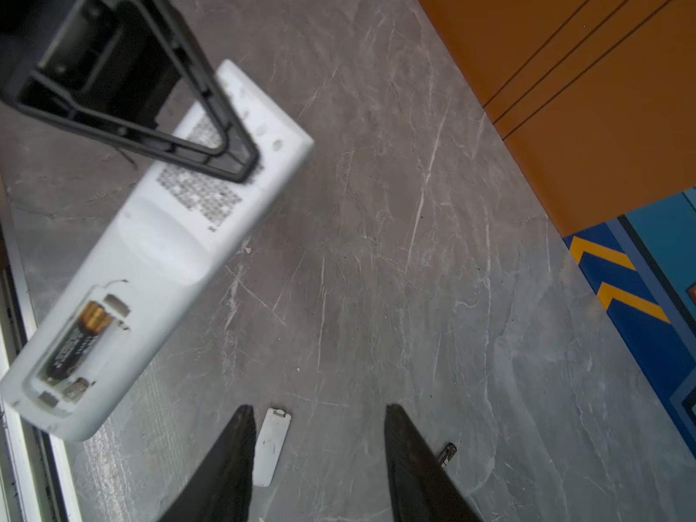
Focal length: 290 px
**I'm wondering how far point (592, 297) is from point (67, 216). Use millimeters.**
Around 737 millimeters.

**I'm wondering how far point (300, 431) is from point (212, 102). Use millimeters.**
Around 290 millimeters.

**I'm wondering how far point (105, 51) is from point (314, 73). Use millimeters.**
Around 406 millimeters.

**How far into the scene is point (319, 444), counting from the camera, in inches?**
Around 11.9 inches.

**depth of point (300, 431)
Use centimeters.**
Maybe 29.8 centimeters.

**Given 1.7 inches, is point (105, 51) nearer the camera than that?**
No

